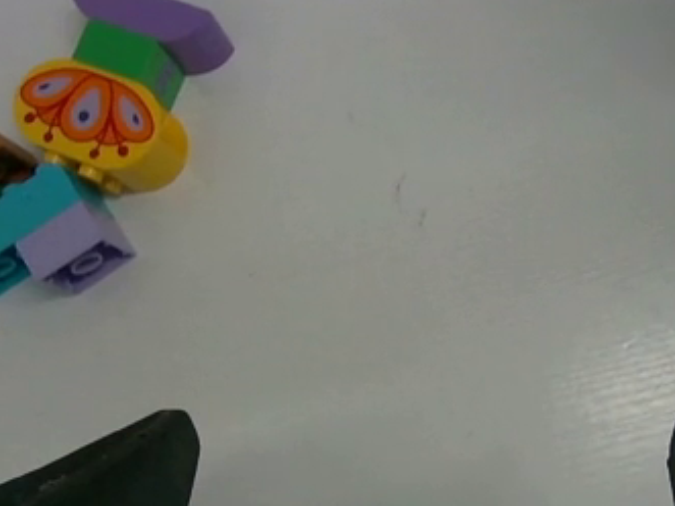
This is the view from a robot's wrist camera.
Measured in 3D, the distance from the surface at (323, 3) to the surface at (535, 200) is 13.3 cm.
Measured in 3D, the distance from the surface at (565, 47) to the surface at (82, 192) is 21.4 cm.
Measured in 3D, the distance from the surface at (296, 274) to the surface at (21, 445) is 13.8 cm.
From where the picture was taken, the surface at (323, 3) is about 37.8 cm away.
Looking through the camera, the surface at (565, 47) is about 35.2 cm away.
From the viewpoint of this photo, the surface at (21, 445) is 35.3 cm away.
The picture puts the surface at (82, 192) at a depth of 34.6 cm.
